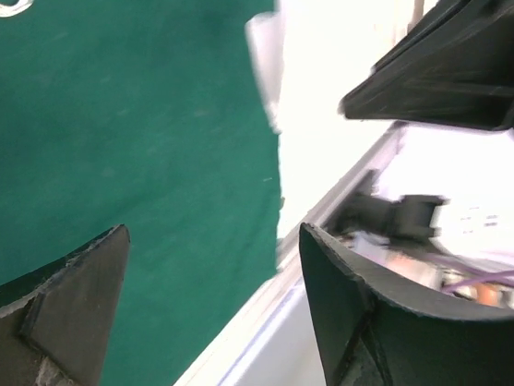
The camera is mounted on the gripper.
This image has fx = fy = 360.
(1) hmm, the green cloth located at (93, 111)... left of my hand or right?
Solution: left
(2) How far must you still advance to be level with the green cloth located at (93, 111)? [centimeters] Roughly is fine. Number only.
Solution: 7
